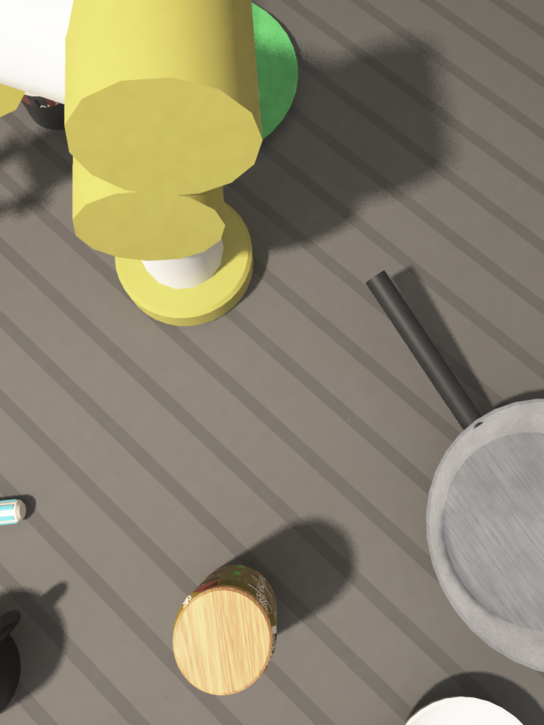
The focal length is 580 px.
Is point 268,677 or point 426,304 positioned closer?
point 268,677

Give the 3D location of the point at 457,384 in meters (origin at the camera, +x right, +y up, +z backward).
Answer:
(0.175, -0.020, -0.548)

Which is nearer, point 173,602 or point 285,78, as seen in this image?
point 173,602

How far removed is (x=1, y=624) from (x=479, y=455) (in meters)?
0.461

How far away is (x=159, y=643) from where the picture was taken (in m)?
0.543

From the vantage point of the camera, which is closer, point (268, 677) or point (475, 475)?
point (268, 677)

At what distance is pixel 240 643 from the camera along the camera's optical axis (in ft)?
1.372

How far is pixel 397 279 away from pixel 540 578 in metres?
0.328

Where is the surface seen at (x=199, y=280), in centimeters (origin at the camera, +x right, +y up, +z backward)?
(-7.3, 8.3, -58.0)

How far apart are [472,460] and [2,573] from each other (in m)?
0.473

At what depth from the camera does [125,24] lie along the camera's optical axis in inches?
11.16

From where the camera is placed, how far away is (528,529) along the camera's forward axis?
561 mm

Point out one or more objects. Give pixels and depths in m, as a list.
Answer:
- jar [227, 631]: 0.420 m

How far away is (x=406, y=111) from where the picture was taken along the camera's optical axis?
67.6cm

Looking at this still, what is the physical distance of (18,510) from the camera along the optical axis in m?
0.554

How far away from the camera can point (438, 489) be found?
54.2cm

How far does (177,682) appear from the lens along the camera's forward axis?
0.535 m

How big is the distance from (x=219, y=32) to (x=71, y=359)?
1.305 ft
